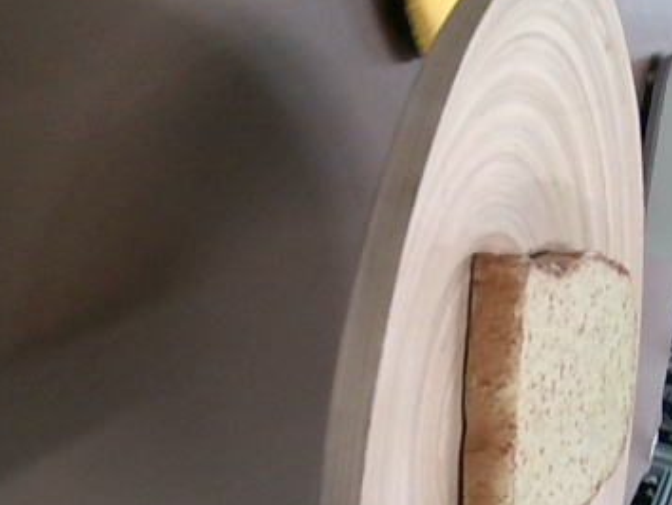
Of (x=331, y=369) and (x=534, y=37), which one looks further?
(x=331, y=369)

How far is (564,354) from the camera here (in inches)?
9.45

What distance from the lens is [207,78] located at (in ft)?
0.85

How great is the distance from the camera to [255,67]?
280 millimetres

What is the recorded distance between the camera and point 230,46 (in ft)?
0.88

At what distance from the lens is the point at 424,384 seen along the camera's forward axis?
0.650ft

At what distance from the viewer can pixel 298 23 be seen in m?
0.30

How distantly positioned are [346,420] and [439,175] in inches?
3.17

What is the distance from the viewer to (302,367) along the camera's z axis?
33.5 centimetres

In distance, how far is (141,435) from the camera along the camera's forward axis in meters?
0.26

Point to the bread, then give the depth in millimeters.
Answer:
[549, 399], 235 millimeters

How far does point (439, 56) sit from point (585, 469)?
179mm

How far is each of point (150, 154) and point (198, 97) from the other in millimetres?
28

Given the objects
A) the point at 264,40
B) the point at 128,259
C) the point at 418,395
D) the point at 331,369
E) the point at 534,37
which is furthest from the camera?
the point at 331,369

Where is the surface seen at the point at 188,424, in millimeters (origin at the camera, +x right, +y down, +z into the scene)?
(-55, 65, 275)

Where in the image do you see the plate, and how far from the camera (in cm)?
[530, 143], 24.0 cm

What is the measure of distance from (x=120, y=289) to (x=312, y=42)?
131mm

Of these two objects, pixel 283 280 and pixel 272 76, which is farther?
pixel 283 280

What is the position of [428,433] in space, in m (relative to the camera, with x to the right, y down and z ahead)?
(0.026, 0.051, 0.202)
